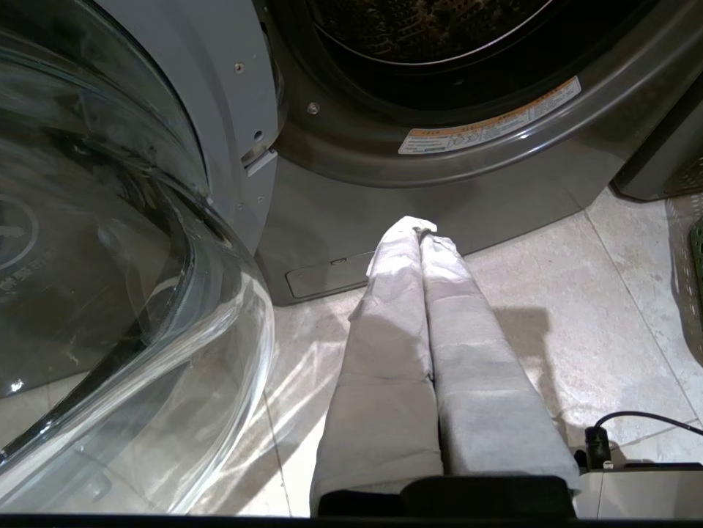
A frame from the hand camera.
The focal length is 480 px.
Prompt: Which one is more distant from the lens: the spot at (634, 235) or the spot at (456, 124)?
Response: spot at (634, 235)

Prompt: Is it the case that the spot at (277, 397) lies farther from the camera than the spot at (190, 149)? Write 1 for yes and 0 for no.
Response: 1

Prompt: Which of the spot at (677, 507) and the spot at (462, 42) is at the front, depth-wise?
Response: spot at (677, 507)

